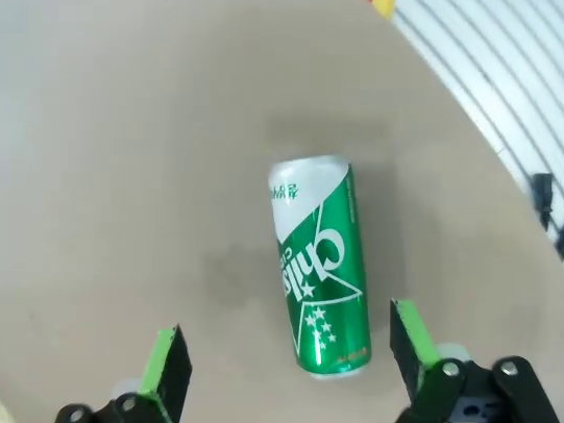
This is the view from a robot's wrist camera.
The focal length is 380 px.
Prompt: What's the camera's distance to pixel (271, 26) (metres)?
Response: 0.235 metres.

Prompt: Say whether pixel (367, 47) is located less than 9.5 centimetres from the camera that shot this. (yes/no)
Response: No.

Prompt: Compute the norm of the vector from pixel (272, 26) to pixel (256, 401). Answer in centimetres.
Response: 26.8 centimetres.

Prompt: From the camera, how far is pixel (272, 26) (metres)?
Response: 0.235 metres.

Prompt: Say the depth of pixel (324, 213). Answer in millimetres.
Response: 220 millimetres.

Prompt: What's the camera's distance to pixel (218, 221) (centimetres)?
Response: 25.0 centimetres.

